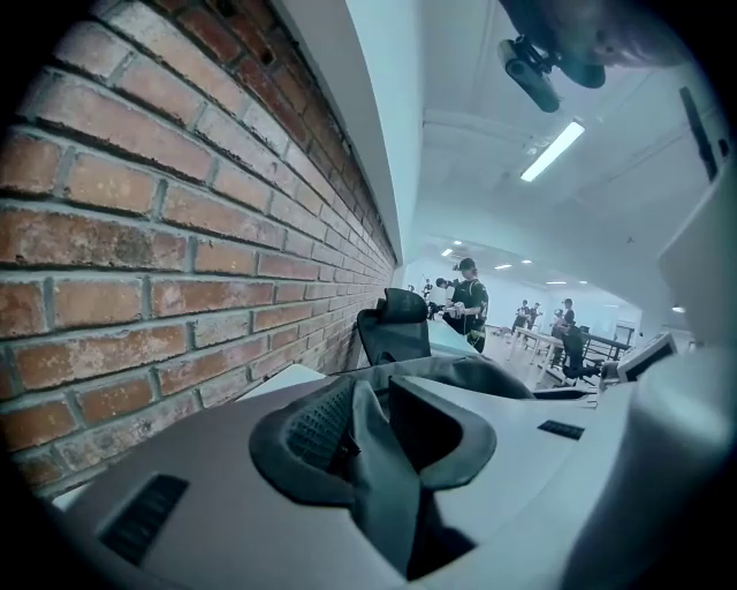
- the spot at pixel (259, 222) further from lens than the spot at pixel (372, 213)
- no
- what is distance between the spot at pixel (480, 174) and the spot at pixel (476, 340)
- 2.470 m
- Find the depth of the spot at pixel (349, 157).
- 0.510 m
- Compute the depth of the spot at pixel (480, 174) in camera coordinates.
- 2.134 m
